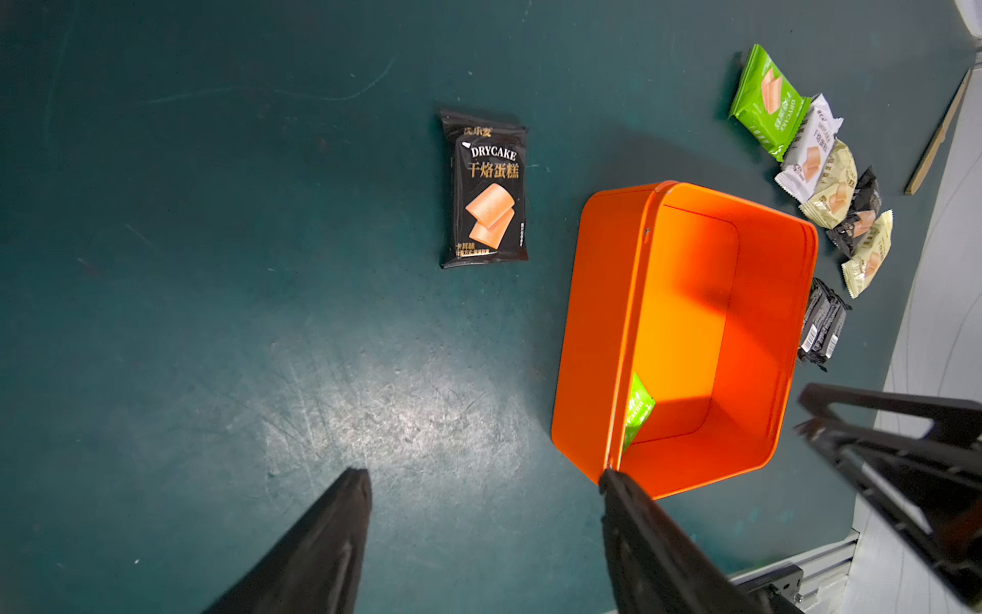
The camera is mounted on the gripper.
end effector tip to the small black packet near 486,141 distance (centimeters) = 15.2
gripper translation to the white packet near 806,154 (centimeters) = right: 29.4, up: 5.7, forward: 27.5
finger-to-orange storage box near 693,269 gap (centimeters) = 26.4
